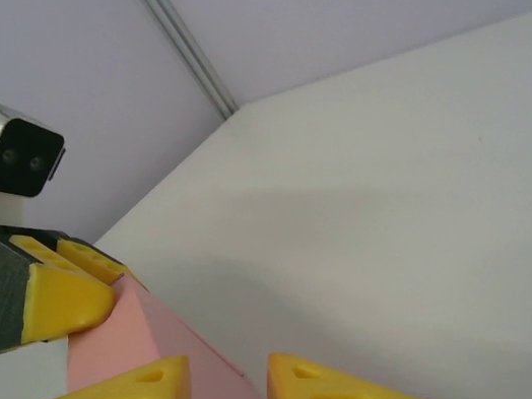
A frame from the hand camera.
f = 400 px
After a 30 millimetres push forward along its pointing axis, is the end effector still shy of the box near (119, 337)?
Answer:
Yes
How far across, left or right, is the box near (119, 337) from the jaws? Say it as you would aloud.
Answer:
Forty-four millimetres left
